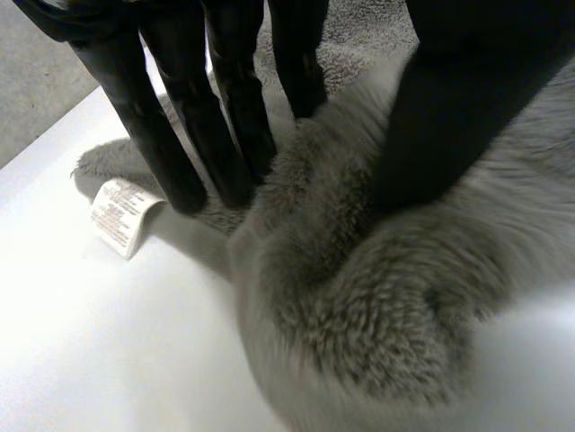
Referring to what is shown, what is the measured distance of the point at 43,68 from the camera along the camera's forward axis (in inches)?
18.86

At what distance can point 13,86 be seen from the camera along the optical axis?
1.534 ft

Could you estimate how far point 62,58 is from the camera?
488 millimetres

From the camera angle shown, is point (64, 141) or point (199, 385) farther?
point (64, 141)

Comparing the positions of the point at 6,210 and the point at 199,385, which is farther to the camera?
the point at 6,210

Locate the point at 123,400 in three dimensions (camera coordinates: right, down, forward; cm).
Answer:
(-12.1, 13.3, 25.7)

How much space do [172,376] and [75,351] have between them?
0.096m

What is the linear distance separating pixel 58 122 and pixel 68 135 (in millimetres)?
51

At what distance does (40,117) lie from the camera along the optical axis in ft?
1.631

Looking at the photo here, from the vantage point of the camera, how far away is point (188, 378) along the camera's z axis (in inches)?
9.98

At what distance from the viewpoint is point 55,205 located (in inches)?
15.62

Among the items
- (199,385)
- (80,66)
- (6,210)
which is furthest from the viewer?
(80,66)

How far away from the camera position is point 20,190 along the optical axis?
0.429 metres

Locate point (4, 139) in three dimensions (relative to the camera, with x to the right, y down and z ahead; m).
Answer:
(-0.390, -0.110, 0.481)

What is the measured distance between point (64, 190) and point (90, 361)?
22.0 cm

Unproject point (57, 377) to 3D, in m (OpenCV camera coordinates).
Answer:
(-0.185, 0.127, 0.280)

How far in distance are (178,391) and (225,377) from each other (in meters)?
0.036

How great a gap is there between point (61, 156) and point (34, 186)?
5.0 centimetres

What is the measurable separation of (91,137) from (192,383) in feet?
1.163

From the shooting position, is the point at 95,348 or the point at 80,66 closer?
the point at 95,348

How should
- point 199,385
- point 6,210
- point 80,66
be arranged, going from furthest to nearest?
point 80,66
point 6,210
point 199,385

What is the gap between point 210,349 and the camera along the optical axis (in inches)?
10.30

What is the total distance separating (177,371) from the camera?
258 mm
